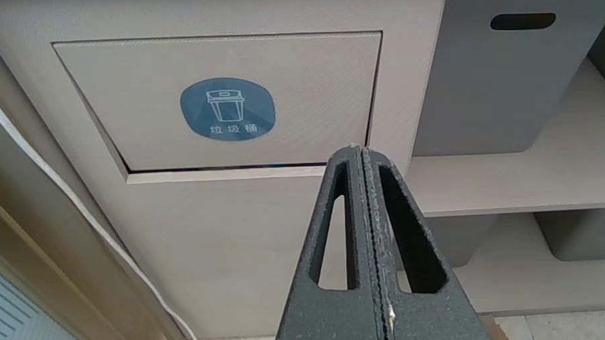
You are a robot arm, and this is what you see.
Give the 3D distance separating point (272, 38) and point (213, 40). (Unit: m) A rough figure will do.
Best guess: 0.05 m.
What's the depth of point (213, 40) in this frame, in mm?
Around 406 mm.
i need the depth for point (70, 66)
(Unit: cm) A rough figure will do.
Roughly 42 cm from the viewpoint.
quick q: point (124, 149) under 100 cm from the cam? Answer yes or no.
Yes.
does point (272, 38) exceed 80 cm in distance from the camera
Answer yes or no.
No.
